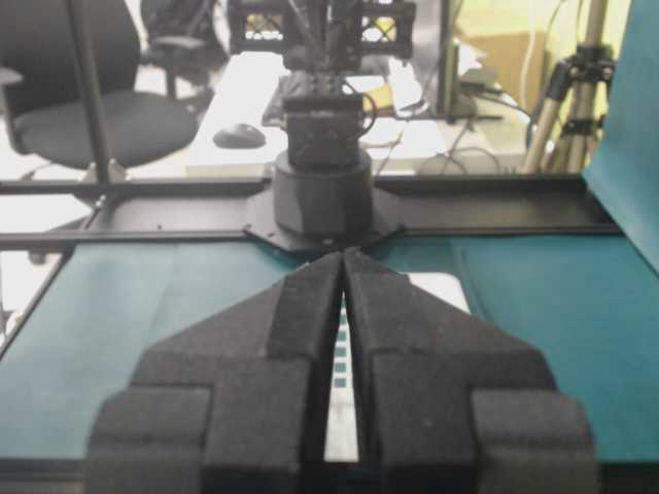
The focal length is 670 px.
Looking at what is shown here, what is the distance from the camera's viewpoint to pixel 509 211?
0.91 m

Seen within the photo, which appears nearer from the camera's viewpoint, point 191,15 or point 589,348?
point 589,348

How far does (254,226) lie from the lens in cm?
83.8

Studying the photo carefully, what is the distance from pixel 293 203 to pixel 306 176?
3.9 centimetres

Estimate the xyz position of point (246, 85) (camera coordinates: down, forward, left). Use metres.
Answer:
(-0.415, 1.627, 0.191)

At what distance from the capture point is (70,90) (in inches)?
90.53

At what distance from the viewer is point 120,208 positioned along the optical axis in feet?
3.08

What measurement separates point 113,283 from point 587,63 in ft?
2.60

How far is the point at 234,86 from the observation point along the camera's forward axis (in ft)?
5.32

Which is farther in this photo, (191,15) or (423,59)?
(191,15)

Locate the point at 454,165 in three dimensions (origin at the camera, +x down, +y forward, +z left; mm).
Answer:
(-166, 1214, -234)

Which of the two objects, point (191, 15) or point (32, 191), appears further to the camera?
point (191, 15)

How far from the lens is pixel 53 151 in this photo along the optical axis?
6.407 feet

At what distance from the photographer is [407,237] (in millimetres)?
844

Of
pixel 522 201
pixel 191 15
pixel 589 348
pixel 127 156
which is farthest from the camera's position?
pixel 191 15

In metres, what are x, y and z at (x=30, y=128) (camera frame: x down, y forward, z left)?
(-0.403, 2.096, 0.925)

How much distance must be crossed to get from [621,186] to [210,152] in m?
0.73

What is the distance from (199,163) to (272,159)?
5.26 inches

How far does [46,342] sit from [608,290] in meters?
0.59

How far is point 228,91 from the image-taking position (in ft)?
5.24

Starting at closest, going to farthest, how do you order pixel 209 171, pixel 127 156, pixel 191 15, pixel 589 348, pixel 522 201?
1. pixel 589 348
2. pixel 522 201
3. pixel 209 171
4. pixel 127 156
5. pixel 191 15

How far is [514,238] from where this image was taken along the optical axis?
2.754ft

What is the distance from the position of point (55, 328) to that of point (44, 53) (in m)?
1.79
